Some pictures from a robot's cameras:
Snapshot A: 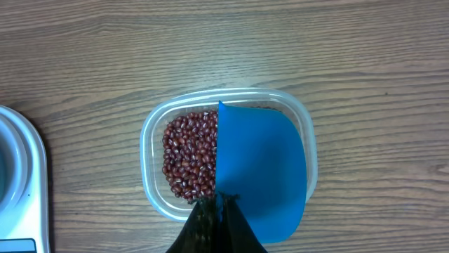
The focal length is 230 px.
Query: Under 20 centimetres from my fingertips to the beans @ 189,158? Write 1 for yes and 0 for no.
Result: 1
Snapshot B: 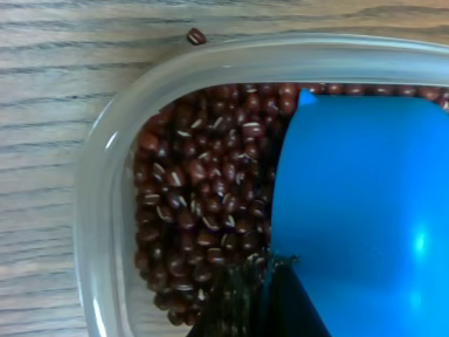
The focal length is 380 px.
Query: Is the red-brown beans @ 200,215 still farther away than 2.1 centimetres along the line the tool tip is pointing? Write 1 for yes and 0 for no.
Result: 1
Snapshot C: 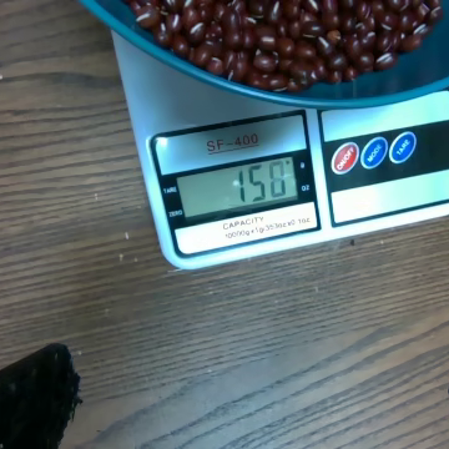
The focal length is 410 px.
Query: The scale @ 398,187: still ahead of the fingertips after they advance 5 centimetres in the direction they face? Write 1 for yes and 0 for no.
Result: 1
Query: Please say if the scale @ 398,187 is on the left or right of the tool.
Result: right
